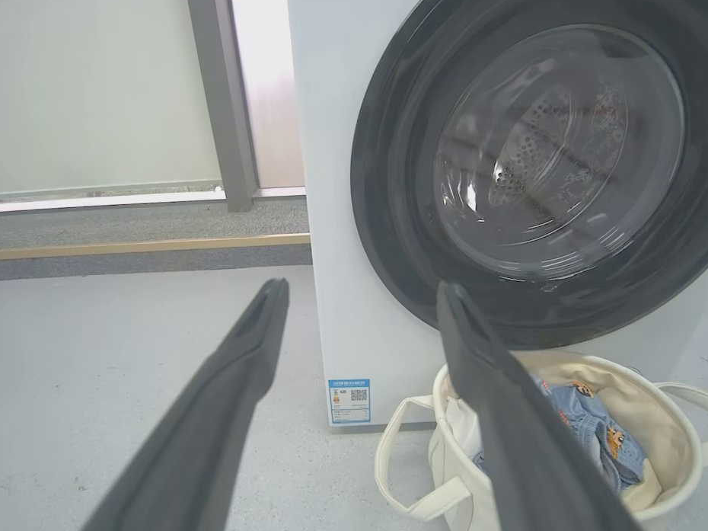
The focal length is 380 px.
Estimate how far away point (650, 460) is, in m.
0.474
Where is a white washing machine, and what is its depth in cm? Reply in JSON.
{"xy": [344, 213], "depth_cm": 48.3}
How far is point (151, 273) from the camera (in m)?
1.303
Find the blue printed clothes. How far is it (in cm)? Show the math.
Position in the image: (591, 429)
Edge pixels: (565, 385), (638, 482)
Span in pixels = sqrt((638 - 565)**2 + (482 - 385)**2) = 121 px
Physical span ~ 14.4 cm
Depth = focal length * physical span / span in pixels = 380 * 14.4 / 121 = 45.2 cm
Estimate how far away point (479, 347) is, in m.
0.077
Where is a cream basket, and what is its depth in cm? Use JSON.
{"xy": [671, 441], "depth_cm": 45.7}
